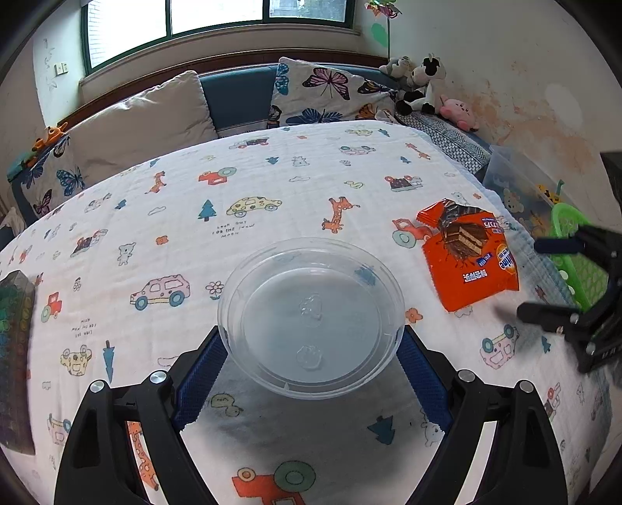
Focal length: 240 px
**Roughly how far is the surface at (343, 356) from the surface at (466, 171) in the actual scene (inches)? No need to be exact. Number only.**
14

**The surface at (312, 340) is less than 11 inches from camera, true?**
Yes.

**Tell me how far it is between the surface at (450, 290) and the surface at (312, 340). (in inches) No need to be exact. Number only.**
4

